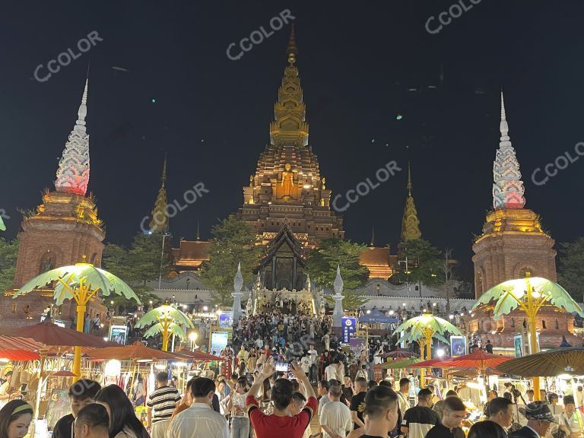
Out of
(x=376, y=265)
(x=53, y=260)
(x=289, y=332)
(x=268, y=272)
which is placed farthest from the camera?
(x=376, y=265)

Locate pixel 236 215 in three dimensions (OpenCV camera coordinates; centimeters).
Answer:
(-635, -39, 6309)

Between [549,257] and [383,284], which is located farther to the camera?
[383,284]

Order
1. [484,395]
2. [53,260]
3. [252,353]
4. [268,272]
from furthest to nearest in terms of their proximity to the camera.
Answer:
[268,272]
[53,260]
[252,353]
[484,395]

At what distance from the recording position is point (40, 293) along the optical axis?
34.7 meters

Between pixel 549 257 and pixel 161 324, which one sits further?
pixel 549 257

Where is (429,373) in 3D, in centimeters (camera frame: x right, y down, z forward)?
(535, 603, 2166)

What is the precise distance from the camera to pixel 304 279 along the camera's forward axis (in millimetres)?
47812

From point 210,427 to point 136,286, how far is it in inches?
1641

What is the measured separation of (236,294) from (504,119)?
2525 centimetres

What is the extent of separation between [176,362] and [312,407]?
15.0m

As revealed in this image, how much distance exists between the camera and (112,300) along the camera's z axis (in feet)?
129

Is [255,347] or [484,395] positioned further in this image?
[255,347]

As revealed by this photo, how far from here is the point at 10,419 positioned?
3922mm

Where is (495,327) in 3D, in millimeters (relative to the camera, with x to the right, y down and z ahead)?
(13012, 6932, 35531)

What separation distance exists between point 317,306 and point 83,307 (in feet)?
91.0

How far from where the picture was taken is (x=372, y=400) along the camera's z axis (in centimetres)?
375

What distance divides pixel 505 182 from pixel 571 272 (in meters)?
13.5

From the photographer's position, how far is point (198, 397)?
4895 millimetres

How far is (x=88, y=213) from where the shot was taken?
39250mm

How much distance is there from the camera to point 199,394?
4.89 m

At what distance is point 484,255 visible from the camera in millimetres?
40281

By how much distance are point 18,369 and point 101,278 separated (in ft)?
14.9
